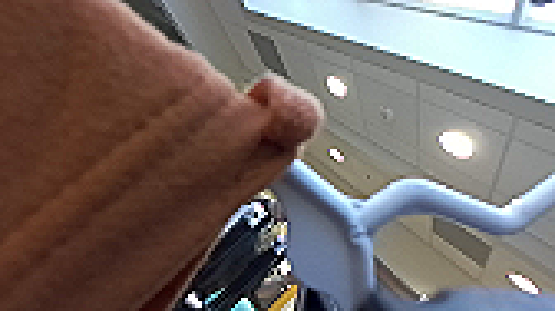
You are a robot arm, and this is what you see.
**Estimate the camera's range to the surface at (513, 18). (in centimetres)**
approximately 156.1 cm

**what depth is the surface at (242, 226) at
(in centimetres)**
approximately 124.5 cm

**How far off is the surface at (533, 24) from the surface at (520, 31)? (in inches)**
approximately 2.3 in

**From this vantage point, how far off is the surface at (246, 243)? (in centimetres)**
approximately 126.4 cm

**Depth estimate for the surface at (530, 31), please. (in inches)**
approximately 60.2 in

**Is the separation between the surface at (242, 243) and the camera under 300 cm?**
yes

